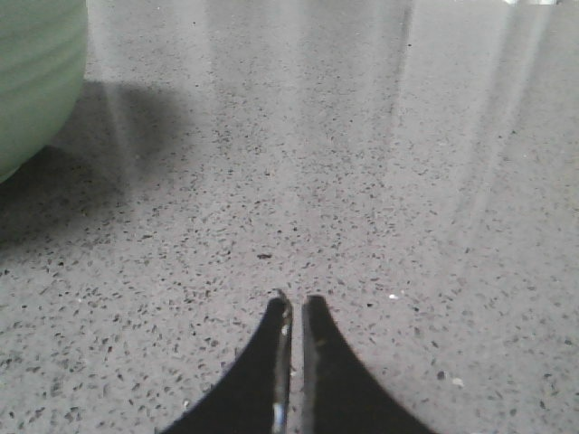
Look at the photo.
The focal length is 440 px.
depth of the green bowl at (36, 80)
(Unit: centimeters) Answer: 18.2 cm
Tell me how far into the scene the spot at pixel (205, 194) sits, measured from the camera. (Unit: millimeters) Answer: 227 mm
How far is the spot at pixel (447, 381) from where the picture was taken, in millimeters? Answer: 145 mm
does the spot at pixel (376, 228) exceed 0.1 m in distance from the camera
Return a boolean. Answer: True
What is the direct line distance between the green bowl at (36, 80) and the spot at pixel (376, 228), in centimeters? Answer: 15.8 cm
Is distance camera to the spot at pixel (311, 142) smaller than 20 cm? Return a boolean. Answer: False
